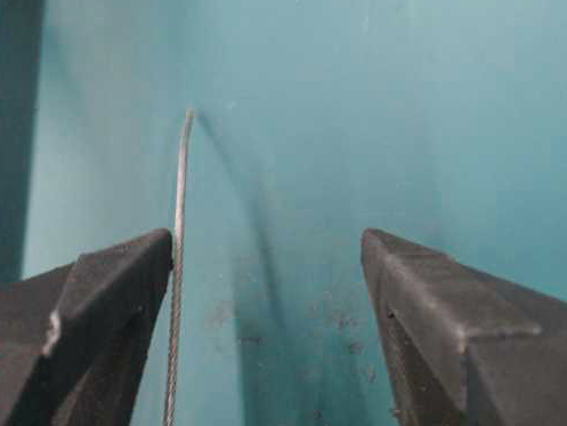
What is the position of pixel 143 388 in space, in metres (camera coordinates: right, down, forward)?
(-0.036, 0.045, 0.188)

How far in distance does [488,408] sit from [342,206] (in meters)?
0.122

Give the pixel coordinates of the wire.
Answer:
(177, 279)

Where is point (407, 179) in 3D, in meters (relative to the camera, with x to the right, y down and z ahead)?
(0.034, -0.009, 0.205)

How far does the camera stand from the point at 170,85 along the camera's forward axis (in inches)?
8.49

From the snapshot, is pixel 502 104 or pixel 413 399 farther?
pixel 502 104

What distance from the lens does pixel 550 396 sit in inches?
3.13

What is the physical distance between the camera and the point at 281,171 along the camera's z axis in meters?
0.206

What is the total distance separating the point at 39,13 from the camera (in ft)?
0.734

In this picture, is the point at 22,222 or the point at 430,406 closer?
the point at 430,406

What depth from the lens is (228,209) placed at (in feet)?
0.667

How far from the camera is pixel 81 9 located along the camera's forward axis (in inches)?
8.82

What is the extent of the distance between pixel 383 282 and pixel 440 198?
79mm

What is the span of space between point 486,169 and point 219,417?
9.8 cm

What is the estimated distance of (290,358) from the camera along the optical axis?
0.190m

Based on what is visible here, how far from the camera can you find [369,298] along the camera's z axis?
0.194m

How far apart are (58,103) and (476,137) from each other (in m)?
0.120

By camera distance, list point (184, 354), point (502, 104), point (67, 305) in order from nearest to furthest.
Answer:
1. point (67, 305)
2. point (184, 354)
3. point (502, 104)
